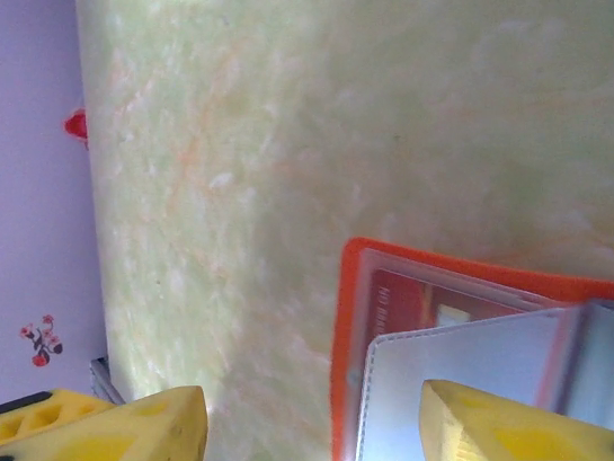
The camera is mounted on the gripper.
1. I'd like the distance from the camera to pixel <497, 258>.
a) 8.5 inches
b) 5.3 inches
b) 5.3 inches
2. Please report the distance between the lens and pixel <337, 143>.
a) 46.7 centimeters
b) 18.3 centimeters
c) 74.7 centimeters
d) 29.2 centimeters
b) 18.3 centimeters
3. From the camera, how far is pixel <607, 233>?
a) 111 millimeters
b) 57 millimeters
a) 111 millimeters
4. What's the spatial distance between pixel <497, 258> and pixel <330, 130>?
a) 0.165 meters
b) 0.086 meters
b) 0.086 meters
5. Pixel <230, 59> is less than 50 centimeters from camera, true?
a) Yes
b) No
a) Yes
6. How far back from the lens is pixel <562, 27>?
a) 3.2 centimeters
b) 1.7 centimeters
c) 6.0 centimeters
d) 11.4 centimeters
d) 11.4 centimeters
